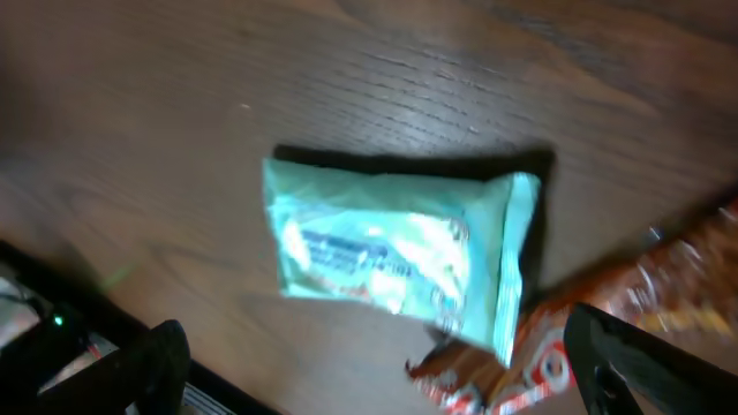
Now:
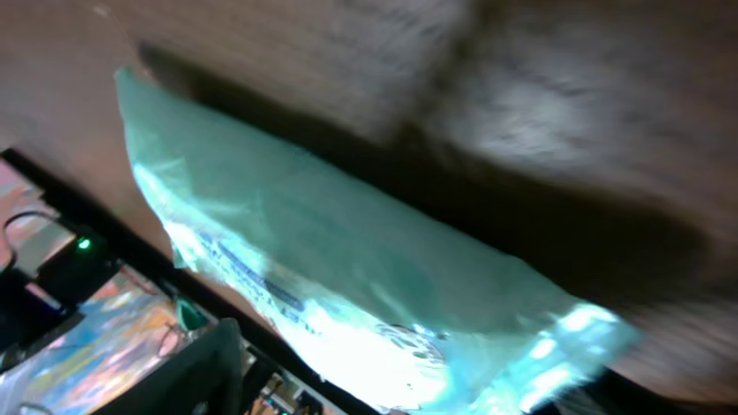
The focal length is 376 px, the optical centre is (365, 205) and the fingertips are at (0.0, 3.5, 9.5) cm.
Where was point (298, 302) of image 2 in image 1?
[383, 248]
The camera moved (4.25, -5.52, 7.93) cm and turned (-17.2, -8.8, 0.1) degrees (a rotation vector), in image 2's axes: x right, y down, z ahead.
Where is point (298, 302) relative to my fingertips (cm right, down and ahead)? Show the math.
Match in image 1: (383, 248)
Lens distortion: small
Corrected for the turn = (383, 248) rotated by (17.2, 8.8, -0.1) degrees = (443, 134)
Shift in y = 134 - 302 = -168 px
Pixels from centre = 134 - 205 = -71 px
Depth = (focal length * move down - pixels from centre * move ahead) / shift = (376 * (-5.52) - (-71) * 7.93) / (-168) = (-2075.52 - (-563.03)) / (-168) = -1512.49 / (-168) = 9.0 cm
Right of the camera = (x - centre x) * depth / focal length = (298 - 365) * 9.0 / 376 = -1.6 cm
Down from the camera = (y - centre y) * depth / focal length = (302 - 205) * 9.0 / 376 = 2.3 cm
Offset = (right, down, depth) - fingertips = (-1.6, 2.3, 9.0) - (0.0, 3.5, 9.5) = (-1.6, -1.2, -0.5) cm
Between the fingers? maybe
